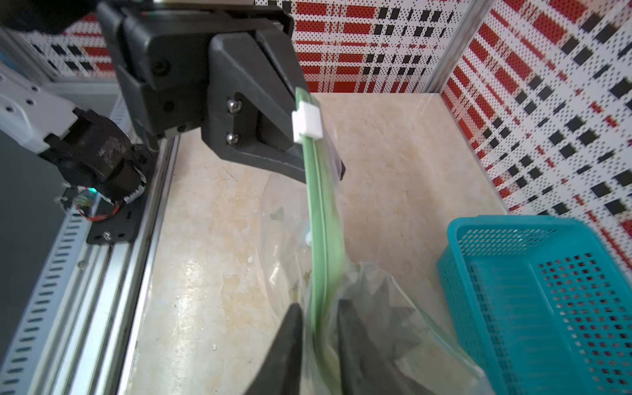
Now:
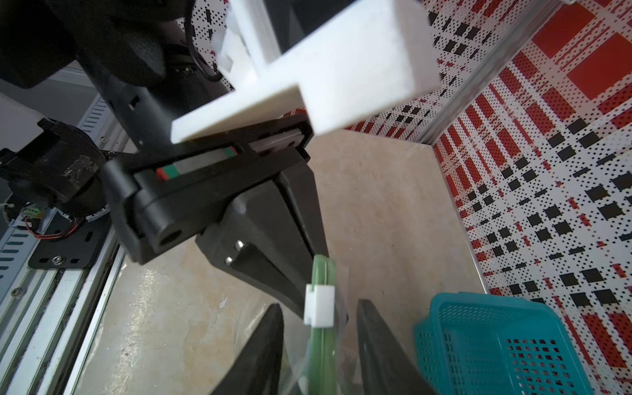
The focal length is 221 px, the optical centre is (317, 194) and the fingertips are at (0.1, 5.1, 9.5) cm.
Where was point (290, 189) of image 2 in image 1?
[266, 44]
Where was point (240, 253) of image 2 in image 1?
[236, 126]
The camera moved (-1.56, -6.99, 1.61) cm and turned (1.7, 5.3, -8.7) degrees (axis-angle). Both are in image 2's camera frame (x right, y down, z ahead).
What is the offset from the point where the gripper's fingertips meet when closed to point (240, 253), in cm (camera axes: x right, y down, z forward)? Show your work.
Same point in image 1: (236, 126)
Lens distortion: small
Corrected for the turn = (236, 126) rotated by (-1.7, -5.3, 8.7) degrees = (224, 117)
Parallax in y = 117 - 253 = -136 px
Pixels from centre = 117 - 194 = -77 px
Depth = (focal length * move down - pixels from centre * move ahead) / parallax = (221 * (-6.99) - (-77) * 1.61) / (-136) = (-1544.79 - (-123.97)) / (-136) = -1420.82 / (-136) = 10.4 cm
Right of the camera: about -3.7 cm
Down from the camera: about 2.6 cm
Offset = (right, down, depth) - fingertips = (-3.7, 2.6, 10.4) - (0.1, 5.1, 9.5) = (-3.8, -2.5, 0.9) cm
If I closed now, would that point be between the fingertips? no
